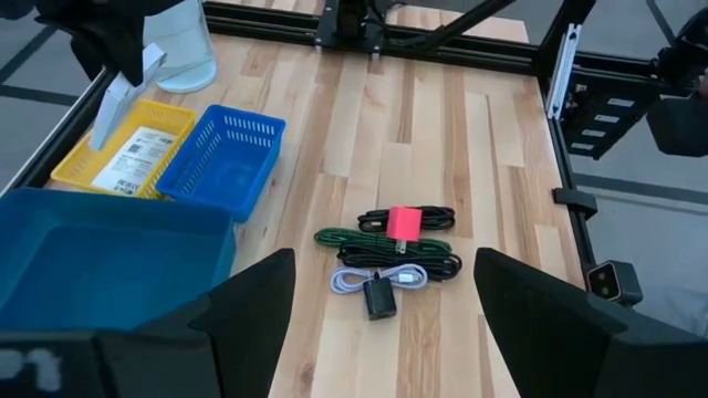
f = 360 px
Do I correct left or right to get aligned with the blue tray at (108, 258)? Left, that's it.
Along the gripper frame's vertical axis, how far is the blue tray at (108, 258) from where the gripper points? It's 15.2 cm down.
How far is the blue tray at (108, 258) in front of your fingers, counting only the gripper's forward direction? About 27.9 cm along the axis.
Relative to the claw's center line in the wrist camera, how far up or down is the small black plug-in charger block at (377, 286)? Move 16.9 cm down.
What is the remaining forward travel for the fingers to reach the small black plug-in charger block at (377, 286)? Approximately 24.8 cm.
